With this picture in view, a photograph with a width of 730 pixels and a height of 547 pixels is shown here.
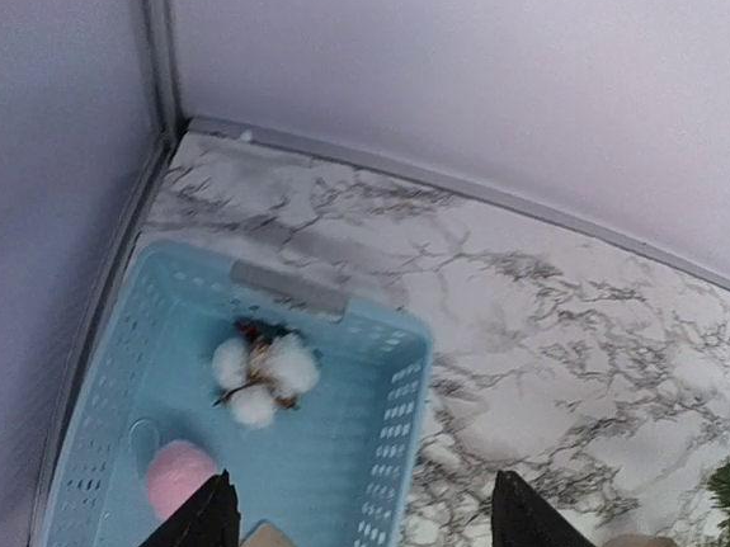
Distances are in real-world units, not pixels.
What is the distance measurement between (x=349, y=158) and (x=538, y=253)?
0.765 feet

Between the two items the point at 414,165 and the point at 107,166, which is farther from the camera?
the point at 414,165

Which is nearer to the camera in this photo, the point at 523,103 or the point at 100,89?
the point at 100,89

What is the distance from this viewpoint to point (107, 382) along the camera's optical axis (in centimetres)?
24.5

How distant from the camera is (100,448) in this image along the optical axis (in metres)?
0.24

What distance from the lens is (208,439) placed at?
298mm

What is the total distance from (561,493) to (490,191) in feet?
1.10

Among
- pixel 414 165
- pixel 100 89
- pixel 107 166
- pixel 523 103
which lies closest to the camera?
pixel 100 89

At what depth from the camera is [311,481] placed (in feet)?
0.99

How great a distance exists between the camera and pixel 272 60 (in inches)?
14.63

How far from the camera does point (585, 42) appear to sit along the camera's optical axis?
0.30 metres

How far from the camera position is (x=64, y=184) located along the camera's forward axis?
0.28m

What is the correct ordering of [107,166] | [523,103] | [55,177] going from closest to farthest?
[55,177], [107,166], [523,103]

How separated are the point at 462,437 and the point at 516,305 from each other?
146 millimetres

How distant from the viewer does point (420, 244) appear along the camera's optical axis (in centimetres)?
41.8

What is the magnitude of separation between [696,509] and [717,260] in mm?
392

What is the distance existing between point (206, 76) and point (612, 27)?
15.47 inches

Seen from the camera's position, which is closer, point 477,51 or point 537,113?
point 477,51

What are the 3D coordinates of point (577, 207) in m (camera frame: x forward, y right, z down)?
(0.498, 0.271, -0.084)

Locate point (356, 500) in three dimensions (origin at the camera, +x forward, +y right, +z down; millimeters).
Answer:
(303, -7, 177)

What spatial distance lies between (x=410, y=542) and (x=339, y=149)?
387 millimetres

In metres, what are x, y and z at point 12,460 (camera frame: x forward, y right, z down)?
(0.232, -0.274, 0.145)

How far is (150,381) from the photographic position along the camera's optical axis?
0.30 meters
